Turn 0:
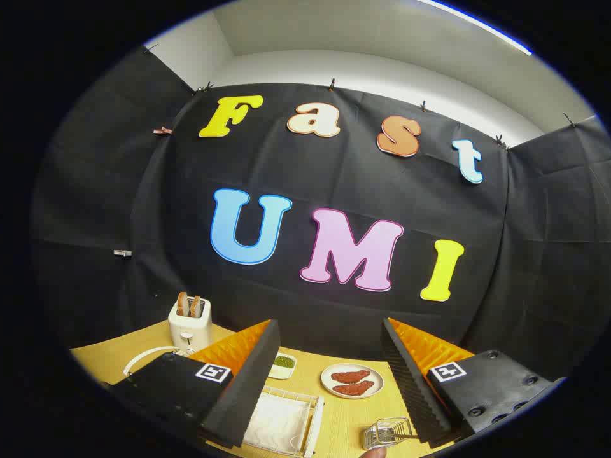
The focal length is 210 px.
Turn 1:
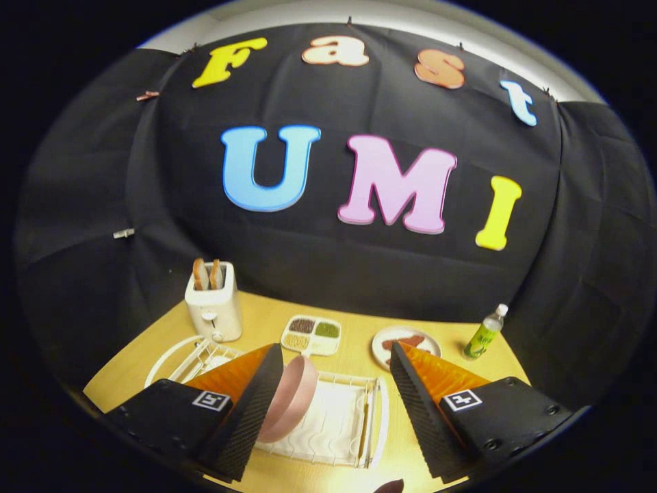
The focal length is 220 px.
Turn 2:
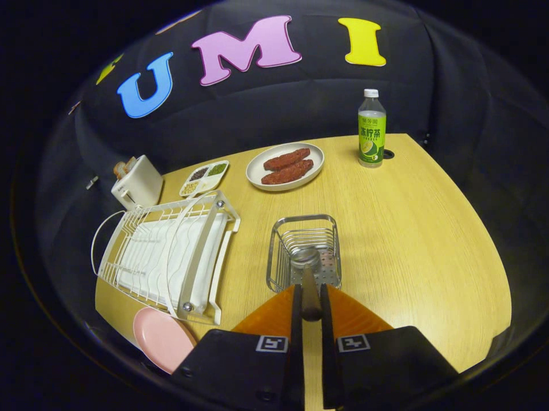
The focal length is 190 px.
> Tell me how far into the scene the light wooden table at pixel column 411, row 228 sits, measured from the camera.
25.1 centimetres.
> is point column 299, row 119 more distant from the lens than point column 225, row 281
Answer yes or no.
Yes.
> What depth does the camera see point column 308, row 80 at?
47.3 centimetres.
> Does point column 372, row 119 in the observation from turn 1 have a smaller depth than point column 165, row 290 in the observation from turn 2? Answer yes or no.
No.
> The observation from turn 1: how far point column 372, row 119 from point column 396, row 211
32.9 centimetres.
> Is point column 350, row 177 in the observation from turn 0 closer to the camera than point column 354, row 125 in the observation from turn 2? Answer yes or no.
No.
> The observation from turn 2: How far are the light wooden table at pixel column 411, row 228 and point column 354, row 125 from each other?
51.0 centimetres.
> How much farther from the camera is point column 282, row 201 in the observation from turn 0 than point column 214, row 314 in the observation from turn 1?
32.5 centimetres.
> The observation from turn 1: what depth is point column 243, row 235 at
71.0 centimetres.
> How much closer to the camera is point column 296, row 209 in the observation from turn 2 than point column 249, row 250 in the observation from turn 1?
36.5 centimetres.
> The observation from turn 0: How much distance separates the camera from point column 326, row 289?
72.4 centimetres.
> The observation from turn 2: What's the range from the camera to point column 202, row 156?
72.4 centimetres.
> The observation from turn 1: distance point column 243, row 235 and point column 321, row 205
28.2 centimetres.
